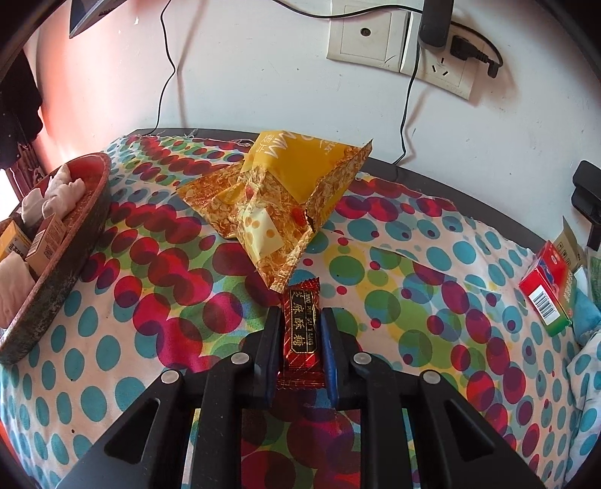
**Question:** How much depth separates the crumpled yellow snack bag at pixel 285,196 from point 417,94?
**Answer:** 6.0 cm

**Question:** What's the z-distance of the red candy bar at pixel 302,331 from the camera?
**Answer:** 10.5 cm

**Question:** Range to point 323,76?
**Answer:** 21.8 cm

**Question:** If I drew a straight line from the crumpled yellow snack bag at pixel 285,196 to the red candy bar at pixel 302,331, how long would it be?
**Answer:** 7.6 cm

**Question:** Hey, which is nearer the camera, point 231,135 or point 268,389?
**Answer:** point 268,389

